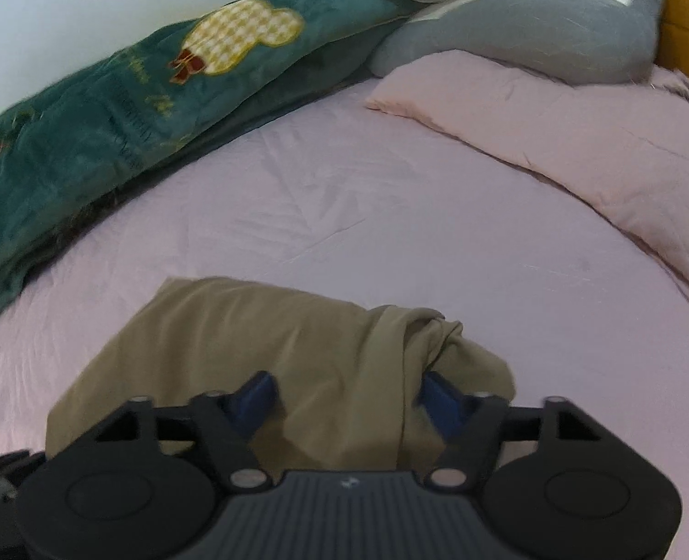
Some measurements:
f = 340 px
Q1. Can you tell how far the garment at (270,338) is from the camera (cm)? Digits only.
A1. 13.9

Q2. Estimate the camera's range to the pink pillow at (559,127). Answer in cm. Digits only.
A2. 27.1

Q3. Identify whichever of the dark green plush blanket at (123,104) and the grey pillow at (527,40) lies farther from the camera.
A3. dark green plush blanket

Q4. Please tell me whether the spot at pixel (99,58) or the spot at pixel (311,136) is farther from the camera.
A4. spot at pixel (99,58)

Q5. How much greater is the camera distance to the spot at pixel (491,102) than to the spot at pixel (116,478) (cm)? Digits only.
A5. 29.5

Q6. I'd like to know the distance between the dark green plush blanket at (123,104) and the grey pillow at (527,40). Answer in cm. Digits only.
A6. 65.3

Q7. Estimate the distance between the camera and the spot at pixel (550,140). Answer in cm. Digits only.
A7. 27.6

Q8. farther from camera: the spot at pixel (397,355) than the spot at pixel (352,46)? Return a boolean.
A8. False

